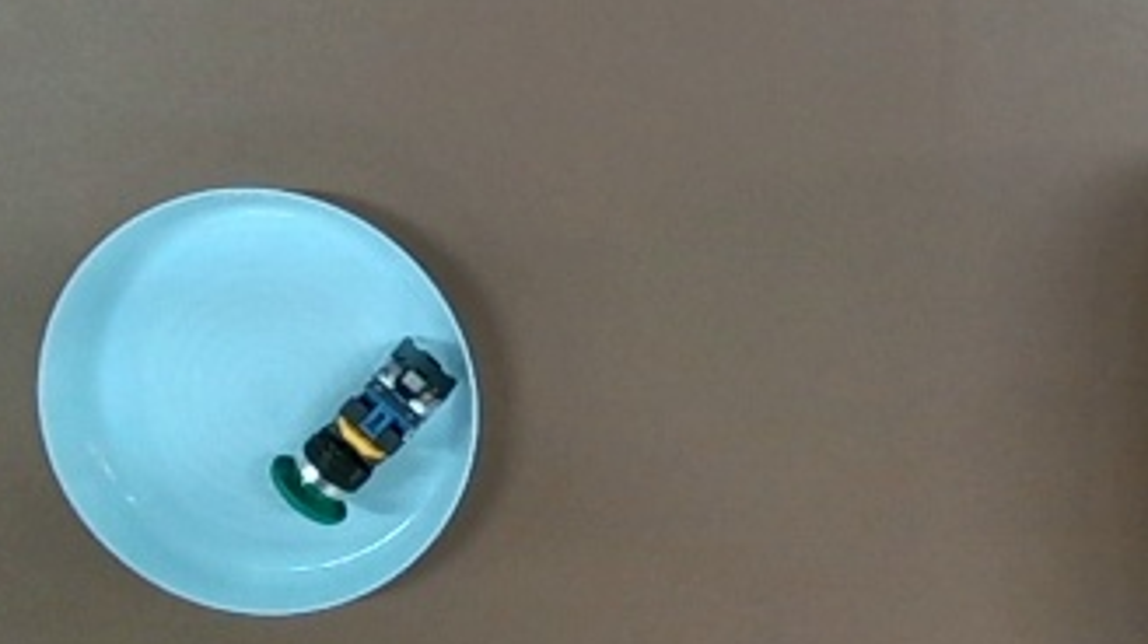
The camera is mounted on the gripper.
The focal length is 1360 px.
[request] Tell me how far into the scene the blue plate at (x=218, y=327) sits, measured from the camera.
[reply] 0.581 meters
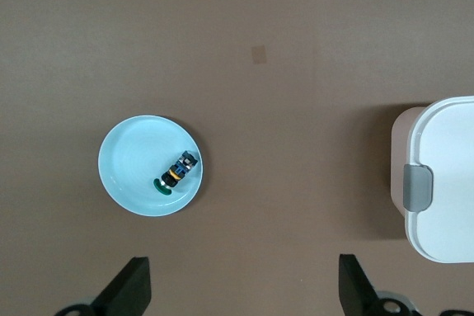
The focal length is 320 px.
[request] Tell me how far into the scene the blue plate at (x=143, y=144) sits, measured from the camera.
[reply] 0.575 meters
